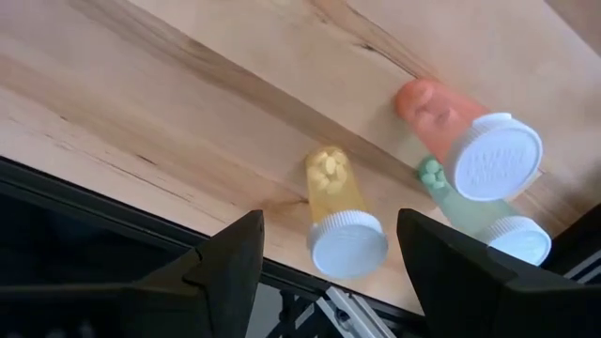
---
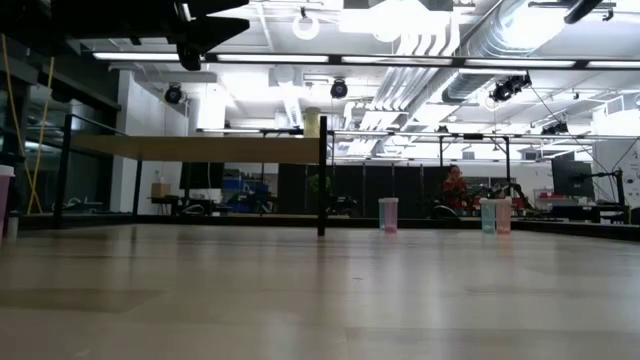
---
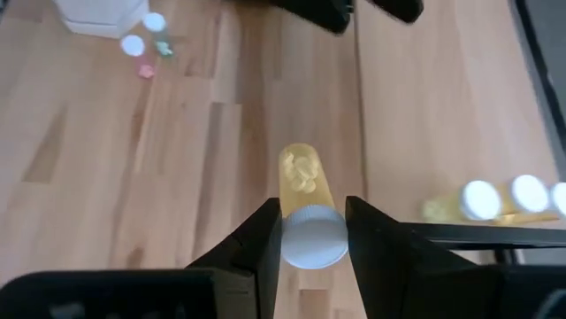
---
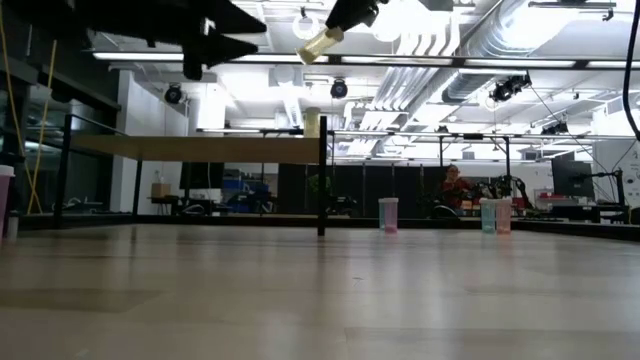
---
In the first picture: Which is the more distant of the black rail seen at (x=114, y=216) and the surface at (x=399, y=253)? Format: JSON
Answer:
{"value": "surface at (x=399, y=253)"}
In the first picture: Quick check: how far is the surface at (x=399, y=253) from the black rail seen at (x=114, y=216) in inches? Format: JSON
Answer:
{"value_in": 6.8}
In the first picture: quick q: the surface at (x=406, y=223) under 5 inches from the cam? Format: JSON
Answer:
{"value": true}
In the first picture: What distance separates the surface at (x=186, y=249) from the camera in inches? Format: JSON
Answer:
{"value_in": 7.1}
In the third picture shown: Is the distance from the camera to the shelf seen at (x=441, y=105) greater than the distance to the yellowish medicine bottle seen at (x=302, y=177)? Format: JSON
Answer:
{"value": true}
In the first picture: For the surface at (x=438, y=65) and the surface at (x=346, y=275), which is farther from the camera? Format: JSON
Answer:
{"value": "surface at (x=438, y=65)"}
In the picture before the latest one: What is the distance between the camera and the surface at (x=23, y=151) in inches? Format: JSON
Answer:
{"value_in": 14.0}
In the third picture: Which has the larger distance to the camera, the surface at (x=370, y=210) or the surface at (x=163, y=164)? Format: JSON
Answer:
{"value": "surface at (x=163, y=164)"}
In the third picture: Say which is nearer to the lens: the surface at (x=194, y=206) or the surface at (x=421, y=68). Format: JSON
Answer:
{"value": "surface at (x=421, y=68)"}
